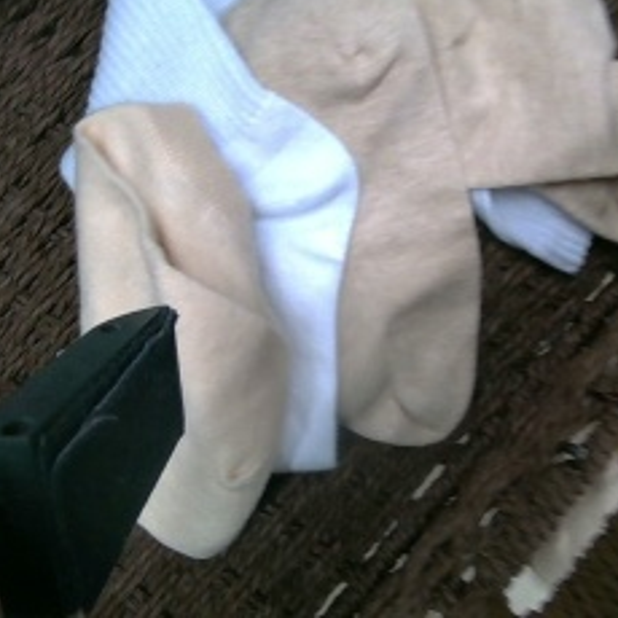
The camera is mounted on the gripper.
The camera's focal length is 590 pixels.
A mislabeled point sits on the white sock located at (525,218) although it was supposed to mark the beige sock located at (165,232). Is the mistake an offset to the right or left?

right

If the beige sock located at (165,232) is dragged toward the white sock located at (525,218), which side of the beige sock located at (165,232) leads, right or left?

right

